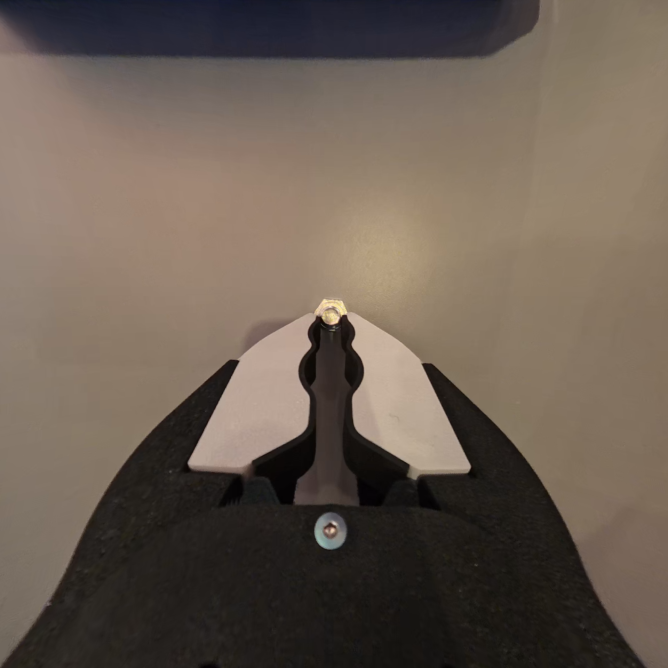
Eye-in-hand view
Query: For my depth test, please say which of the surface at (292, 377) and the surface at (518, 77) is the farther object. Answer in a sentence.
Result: Of the surface at (292, 377) and the surface at (518, 77), the one with the larger depth is the surface at (518, 77).
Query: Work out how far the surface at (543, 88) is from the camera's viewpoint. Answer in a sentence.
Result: The distance between the lens and the surface at (543, 88) is 14.1 cm.
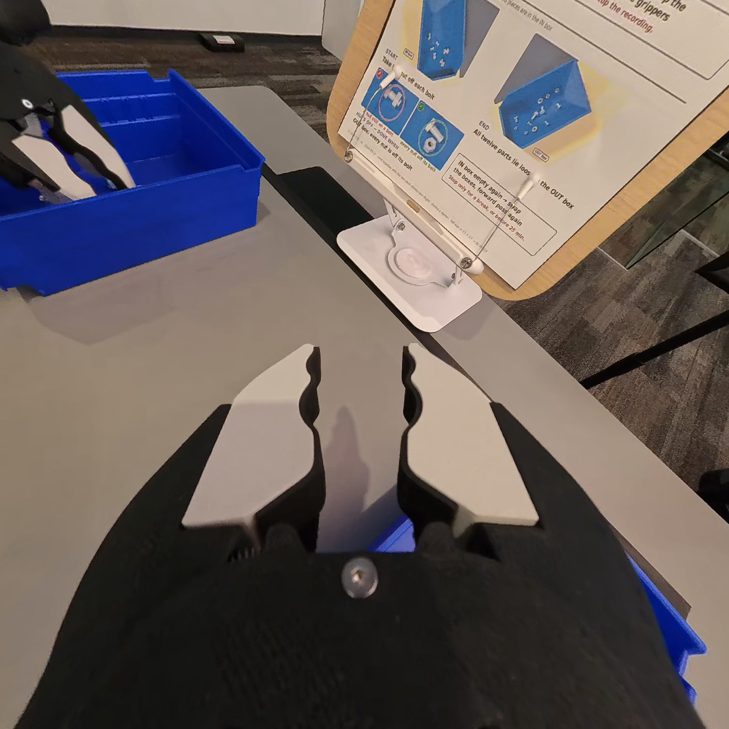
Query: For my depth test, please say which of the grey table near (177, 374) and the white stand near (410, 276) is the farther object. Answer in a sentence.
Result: Of the grey table near (177, 374) and the white stand near (410, 276), the one with the larger depth is the white stand.
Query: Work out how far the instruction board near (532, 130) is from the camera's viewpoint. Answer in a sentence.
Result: The distance between the lens and the instruction board near (532, 130) is 27.2 cm.
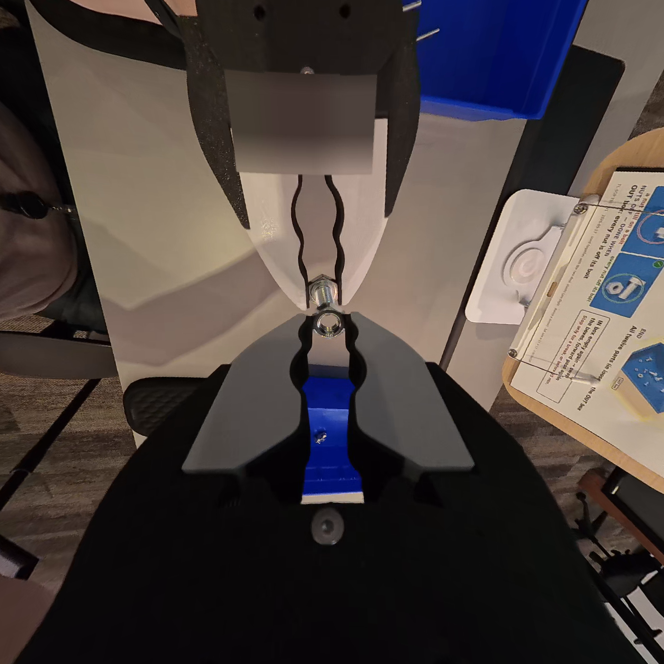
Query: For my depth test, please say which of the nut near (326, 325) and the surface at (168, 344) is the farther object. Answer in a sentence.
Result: Of the nut near (326, 325) and the surface at (168, 344), the one with the larger depth is the surface at (168, 344).
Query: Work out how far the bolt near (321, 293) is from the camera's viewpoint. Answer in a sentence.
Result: The distance between the lens and the bolt near (321, 293) is 15.1 cm.
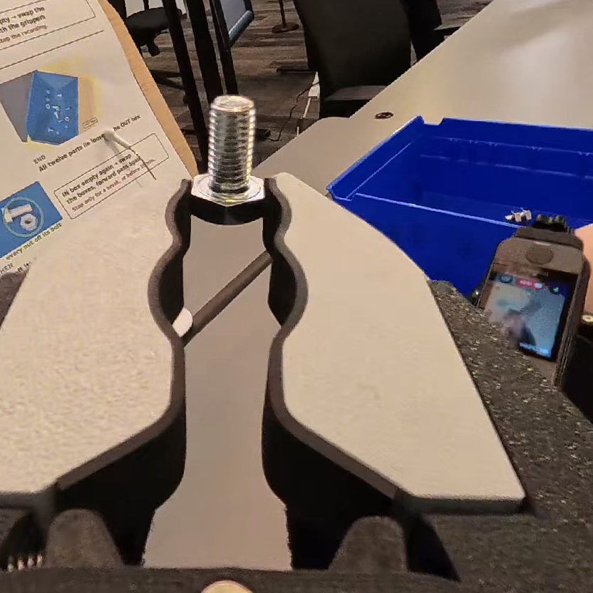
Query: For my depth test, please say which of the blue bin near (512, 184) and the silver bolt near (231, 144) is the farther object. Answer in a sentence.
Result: Of the blue bin near (512, 184) and the silver bolt near (231, 144), the one with the larger depth is the blue bin.
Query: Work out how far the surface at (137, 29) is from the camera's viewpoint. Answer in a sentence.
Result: The distance between the lens and the surface at (137, 29) is 317.2 cm.
